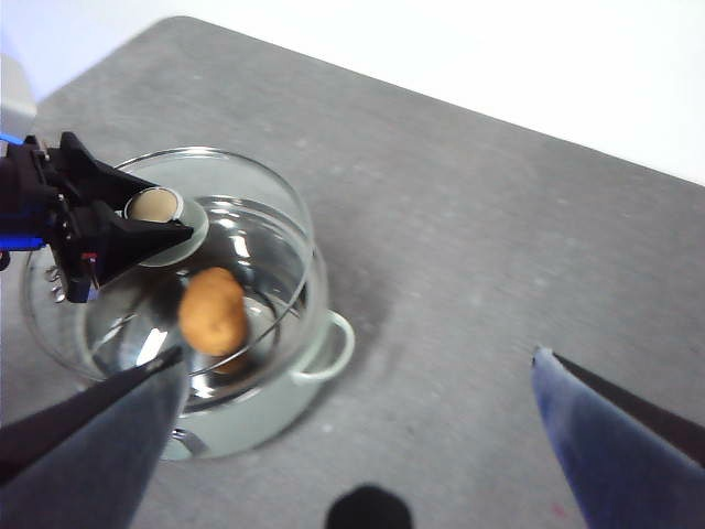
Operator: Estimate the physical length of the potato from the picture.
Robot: 9.1 centimetres
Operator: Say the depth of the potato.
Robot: 48.4 centimetres
